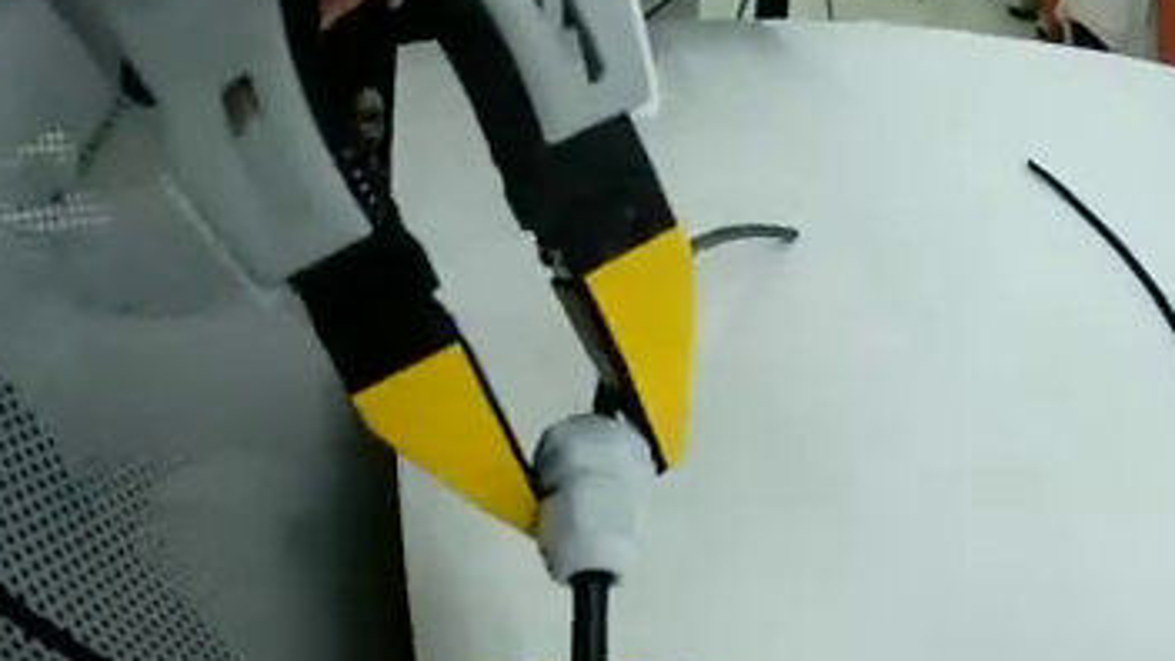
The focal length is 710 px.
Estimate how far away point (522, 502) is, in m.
0.134
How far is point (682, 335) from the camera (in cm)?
13.8
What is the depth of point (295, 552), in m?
0.229
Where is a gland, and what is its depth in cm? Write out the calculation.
Location: (589, 492)
Edge pixels: (539, 499), (642, 499)
Span in the image = 642 - 539 = 103 px
True span ~ 1.9 cm
Depth = focal length * true span / span in the image = 710 * 1.9 / 103 = 13.1 cm
